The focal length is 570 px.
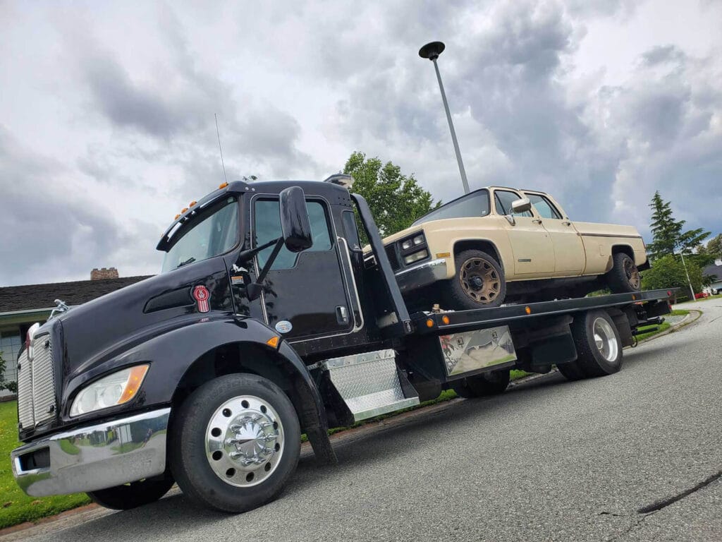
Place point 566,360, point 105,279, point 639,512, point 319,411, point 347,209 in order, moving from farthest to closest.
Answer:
point 105,279 > point 566,360 > point 347,209 > point 319,411 > point 639,512

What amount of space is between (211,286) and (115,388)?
1.15 m

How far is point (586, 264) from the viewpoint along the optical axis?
8086 mm

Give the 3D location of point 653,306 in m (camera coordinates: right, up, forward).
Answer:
(4.98, -0.61, 9.70)

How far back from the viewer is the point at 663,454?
345cm

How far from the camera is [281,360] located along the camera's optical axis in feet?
14.3

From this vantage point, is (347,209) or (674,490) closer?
(674,490)

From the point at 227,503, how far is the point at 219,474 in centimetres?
20

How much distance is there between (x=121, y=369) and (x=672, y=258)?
6645 centimetres

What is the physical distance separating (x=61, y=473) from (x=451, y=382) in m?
5.31

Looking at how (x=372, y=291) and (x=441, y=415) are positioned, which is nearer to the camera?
(x=372, y=291)

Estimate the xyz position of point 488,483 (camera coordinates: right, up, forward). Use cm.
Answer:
(77, -129, 346)

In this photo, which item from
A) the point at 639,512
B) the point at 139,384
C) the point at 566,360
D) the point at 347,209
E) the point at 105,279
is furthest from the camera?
the point at 105,279

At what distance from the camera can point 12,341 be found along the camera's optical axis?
18.0m

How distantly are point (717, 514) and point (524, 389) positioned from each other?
605 centimetres

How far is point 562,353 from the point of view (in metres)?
7.30

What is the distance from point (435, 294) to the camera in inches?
245

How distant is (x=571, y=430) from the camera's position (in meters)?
4.59

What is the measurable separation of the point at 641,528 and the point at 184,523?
115 inches

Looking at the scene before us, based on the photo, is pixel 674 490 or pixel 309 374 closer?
pixel 674 490

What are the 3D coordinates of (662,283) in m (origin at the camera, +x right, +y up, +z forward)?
(27.52, -1.13, 52.09)

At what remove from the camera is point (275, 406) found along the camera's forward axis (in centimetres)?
406

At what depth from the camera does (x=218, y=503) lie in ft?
12.1
